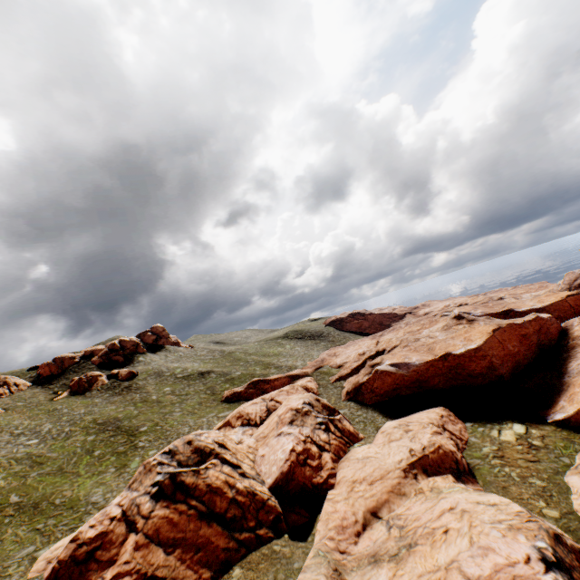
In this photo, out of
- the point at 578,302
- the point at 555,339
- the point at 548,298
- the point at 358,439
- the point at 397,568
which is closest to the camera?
the point at 397,568

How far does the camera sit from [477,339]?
153 feet

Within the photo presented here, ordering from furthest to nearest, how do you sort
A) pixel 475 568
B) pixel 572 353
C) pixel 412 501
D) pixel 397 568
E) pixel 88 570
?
pixel 572 353
pixel 412 501
pixel 88 570
pixel 397 568
pixel 475 568

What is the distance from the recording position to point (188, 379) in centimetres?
6228

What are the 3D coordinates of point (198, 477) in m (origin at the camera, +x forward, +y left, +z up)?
(26.11, 8.28, -16.85)

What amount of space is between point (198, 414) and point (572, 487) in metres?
46.2

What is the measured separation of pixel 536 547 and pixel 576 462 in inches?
750

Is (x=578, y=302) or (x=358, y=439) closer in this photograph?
(x=358, y=439)

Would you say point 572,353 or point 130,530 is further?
point 572,353

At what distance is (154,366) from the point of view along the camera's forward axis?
68.0 meters

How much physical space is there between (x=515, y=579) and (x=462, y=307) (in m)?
70.5

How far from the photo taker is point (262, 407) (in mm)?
44500

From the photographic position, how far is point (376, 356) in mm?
57938

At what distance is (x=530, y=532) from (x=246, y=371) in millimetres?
54590

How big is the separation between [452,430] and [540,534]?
20112mm

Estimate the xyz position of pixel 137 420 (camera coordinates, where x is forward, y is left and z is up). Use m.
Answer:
(46.47, 24.47, -20.98)

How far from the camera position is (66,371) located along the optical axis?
66.8 metres

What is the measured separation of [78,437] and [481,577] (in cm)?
5017

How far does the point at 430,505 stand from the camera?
22703mm

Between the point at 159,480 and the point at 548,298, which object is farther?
the point at 548,298

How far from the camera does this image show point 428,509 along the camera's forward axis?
22.2 metres

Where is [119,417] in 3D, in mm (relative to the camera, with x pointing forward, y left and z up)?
(48000, 28275, -21075)

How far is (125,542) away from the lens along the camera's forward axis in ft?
71.2
